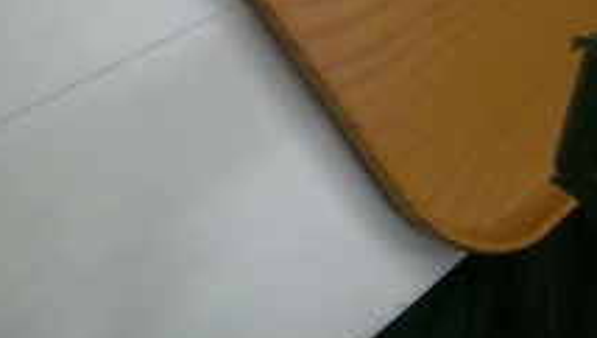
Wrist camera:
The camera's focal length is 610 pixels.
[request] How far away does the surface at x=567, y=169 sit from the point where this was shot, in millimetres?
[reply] 96 millimetres.
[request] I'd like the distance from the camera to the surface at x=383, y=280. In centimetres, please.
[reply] 18.8 centimetres.
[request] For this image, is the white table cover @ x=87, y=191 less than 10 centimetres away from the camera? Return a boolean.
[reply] False
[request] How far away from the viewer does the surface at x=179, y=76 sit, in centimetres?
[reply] 18.2 centimetres.
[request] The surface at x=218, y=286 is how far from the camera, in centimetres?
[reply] 16.9 centimetres.
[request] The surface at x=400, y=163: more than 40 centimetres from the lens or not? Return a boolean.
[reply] False
